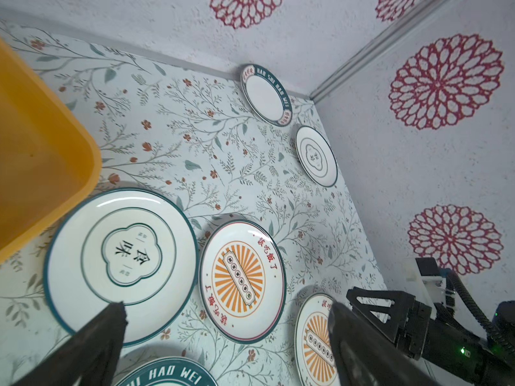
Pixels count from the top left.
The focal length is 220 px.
1. Do you know how far the fingertips are from the teal-rimmed plate @ (123, 255)?
[A] 14.0 centimetres [B] 23.2 centimetres
[B]
2. With respect to the gripper, is the yellow plastic bin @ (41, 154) located on the left or on the right?
[A] right [B] left
[B]
3. Robot self-check: advance 30 centimetres in gripper direction; still short of the yellow plastic bin?
[A] No [B] Yes
[A]
4. Tell me whether the yellow plastic bin is above or below the gripper axis in the wrist view, and how far.
up by 0.6 centimetres
